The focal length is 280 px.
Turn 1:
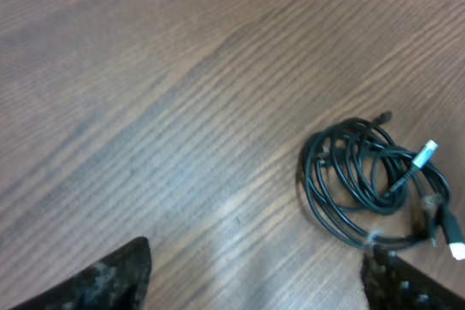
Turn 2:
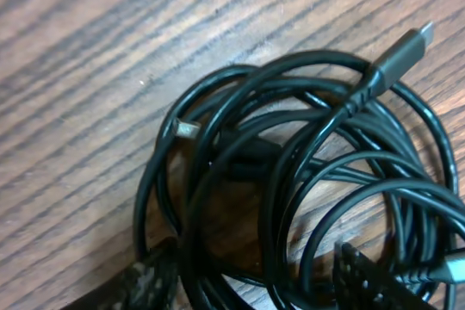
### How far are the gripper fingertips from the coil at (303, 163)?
roughly 35 mm

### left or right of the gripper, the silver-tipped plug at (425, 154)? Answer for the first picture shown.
right

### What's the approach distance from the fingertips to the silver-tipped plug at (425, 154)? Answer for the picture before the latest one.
roughly 164 mm

